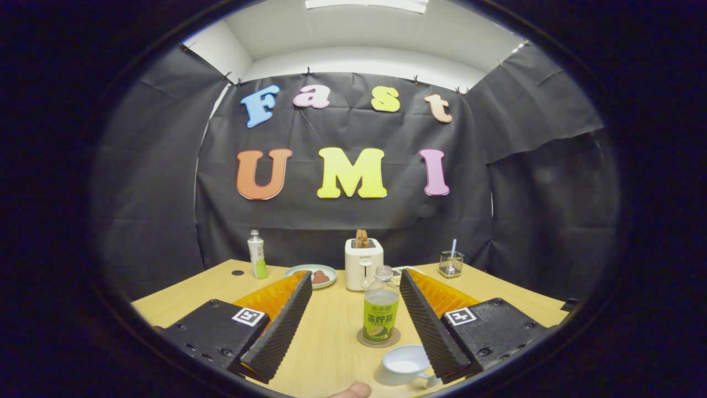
Prompt: Give me the direct distance from the plate at (332,278) to pixel (450,214). Answer in centimetres.
Response: 70.2

Prompt: Which is farther from the spot the photo was taken from, the plate at (332,278) or pixel (450,214)?
Response: pixel (450,214)

Prompt: Need depth of pixel (268,272) from the camera. Answer in centimetres.
Response: 58.4

Prompt: Which is at less depth: pixel (251,191) or the white toaster at (363,262)?
Response: white toaster at (363,262)

Prompt: So how far away from us is pixel (280,259) in this picture? Answer in centimetres.
Response: 73.4

